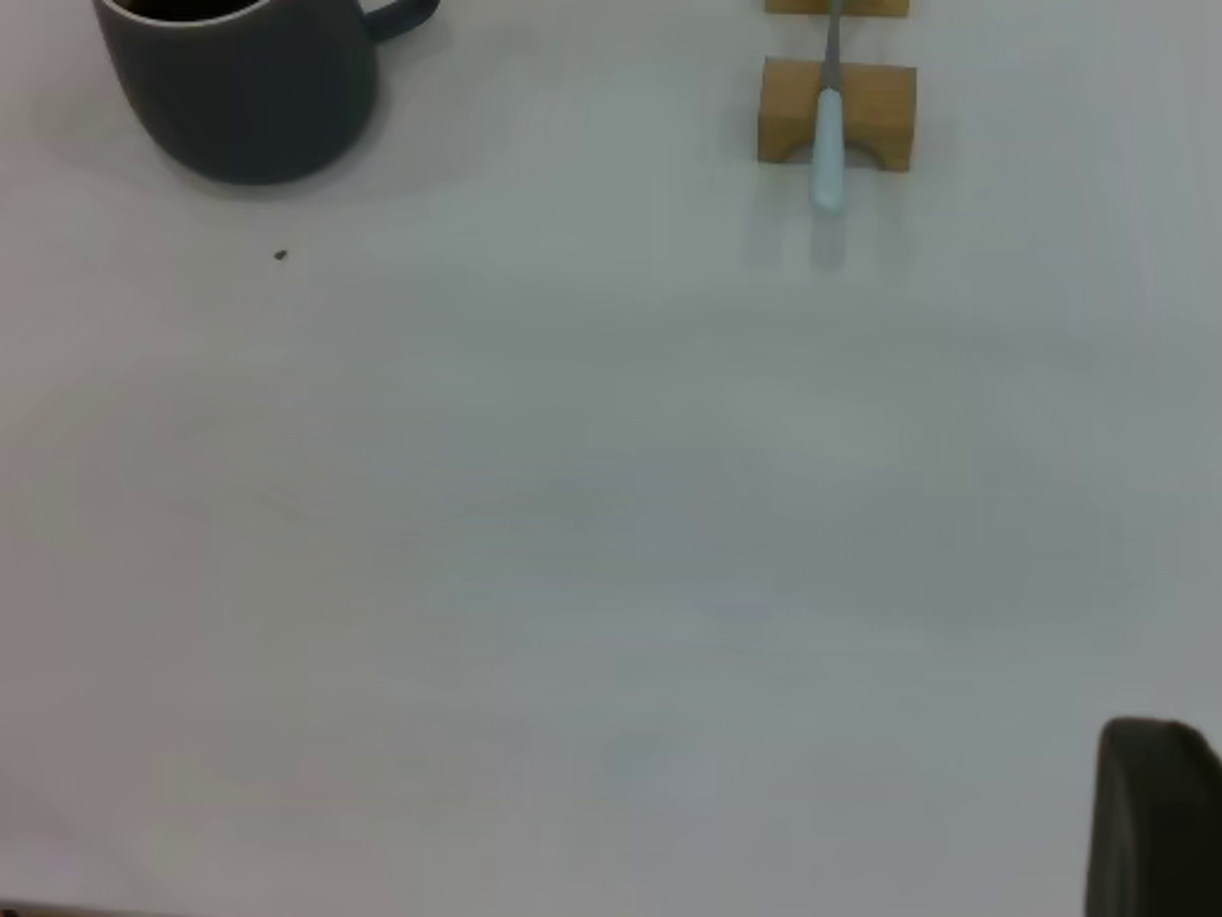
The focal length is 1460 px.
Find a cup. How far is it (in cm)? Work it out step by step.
Location: (241, 63)
Opposite edges: (93, 4), (377, 54)
Span in the image = sqrt((377 - 93)^2 + (54 - 4)^2) = 288 px
Physical span ≈ 10.6 cm
Depth = focal length * physical span / span in the image = 1460 * 10.6 / 288 = 53.7 cm
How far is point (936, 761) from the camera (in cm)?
46.5
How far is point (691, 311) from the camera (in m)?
0.55
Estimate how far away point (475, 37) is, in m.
0.62
